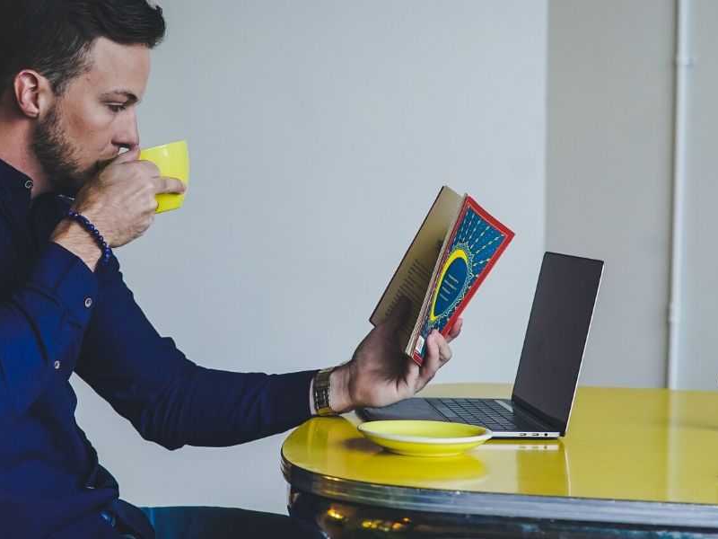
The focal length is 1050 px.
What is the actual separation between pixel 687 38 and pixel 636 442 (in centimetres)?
229

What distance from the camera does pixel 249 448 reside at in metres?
2.55

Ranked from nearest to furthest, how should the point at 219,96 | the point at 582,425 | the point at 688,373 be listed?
the point at 582,425
the point at 219,96
the point at 688,373

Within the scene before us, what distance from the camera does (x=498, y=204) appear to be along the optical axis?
8.33 ft

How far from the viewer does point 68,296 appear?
1199mm

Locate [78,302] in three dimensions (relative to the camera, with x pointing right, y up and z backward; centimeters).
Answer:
(-33, -4, -121)

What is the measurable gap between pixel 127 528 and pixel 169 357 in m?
0.29

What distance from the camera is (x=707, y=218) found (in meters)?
3.36

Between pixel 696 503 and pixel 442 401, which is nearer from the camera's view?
pixel 696 503

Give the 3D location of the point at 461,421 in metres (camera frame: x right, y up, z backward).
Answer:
(0.14, -0.21, -1.47)

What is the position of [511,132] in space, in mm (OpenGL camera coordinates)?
(364, 328, -2533)

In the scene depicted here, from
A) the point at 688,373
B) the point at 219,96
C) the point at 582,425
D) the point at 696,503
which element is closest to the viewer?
the point at 696,503

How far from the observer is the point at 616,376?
11.6 ft

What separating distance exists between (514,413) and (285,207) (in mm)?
1121

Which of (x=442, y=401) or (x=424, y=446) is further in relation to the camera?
(x=442, y=401)

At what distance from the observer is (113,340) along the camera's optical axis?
1.59 metres

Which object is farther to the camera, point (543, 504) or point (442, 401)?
point (442, 401)

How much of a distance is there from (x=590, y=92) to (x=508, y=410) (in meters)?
2.15

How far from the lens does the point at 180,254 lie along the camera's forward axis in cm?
253

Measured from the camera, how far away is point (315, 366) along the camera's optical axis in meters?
2.56

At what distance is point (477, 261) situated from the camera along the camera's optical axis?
1.33m

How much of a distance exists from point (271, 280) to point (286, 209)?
175 mm

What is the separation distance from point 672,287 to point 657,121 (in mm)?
533
